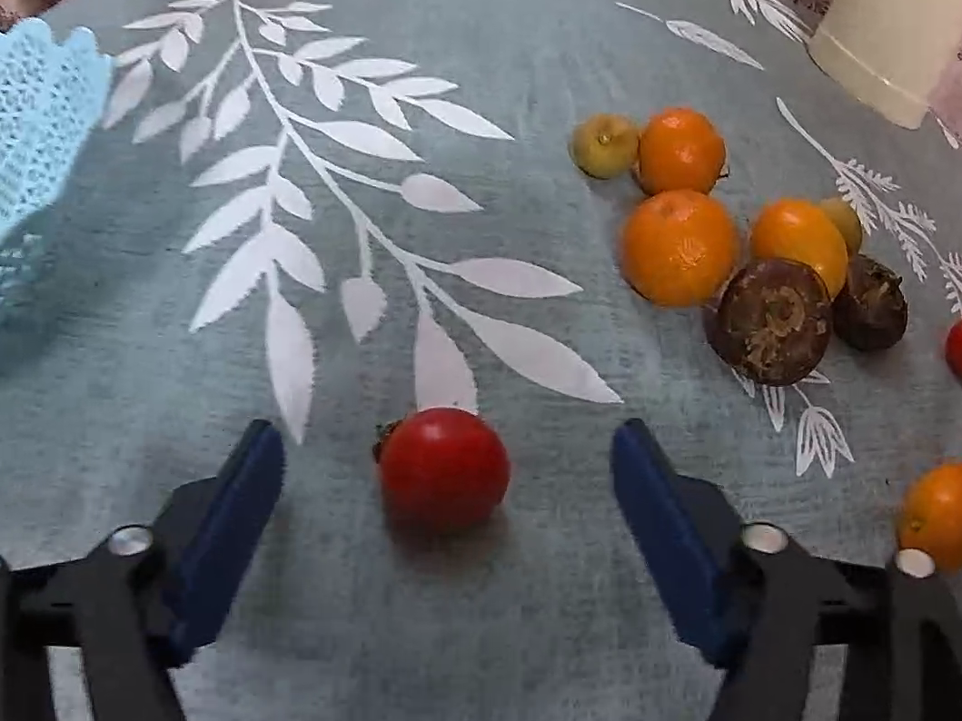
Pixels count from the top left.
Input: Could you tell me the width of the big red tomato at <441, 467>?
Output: 2.8 cm
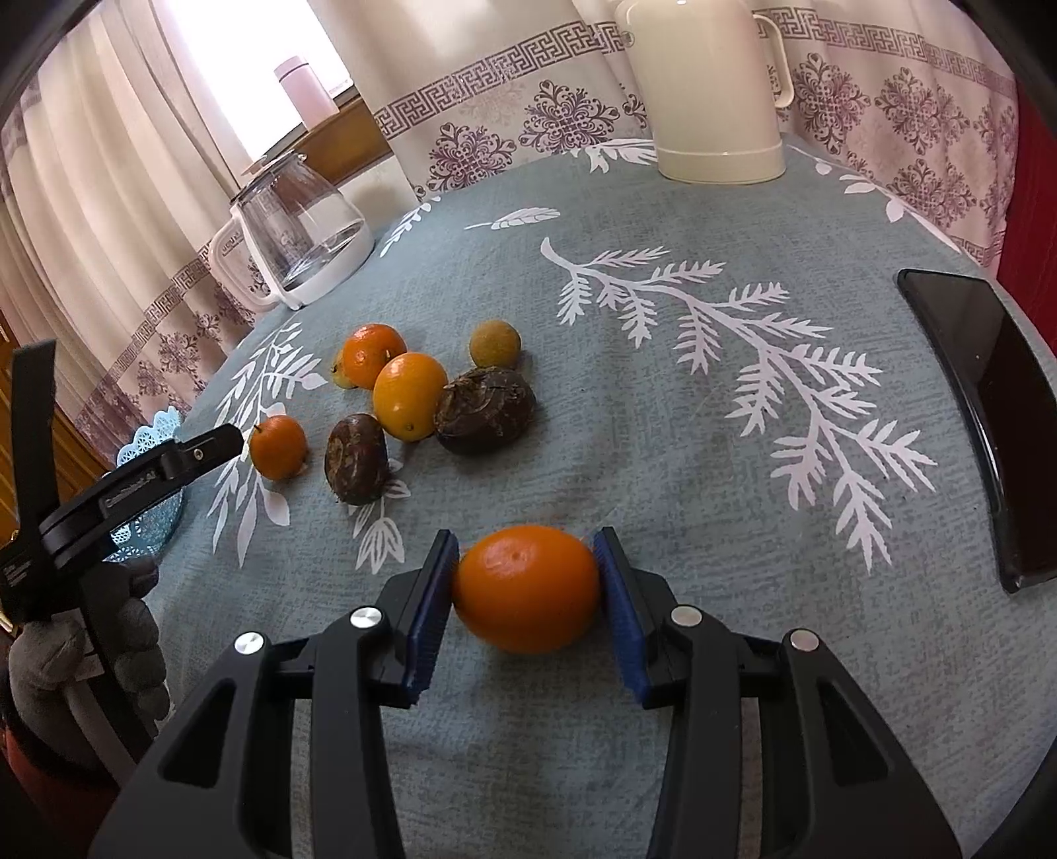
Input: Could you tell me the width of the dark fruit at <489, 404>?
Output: 4.1 cm
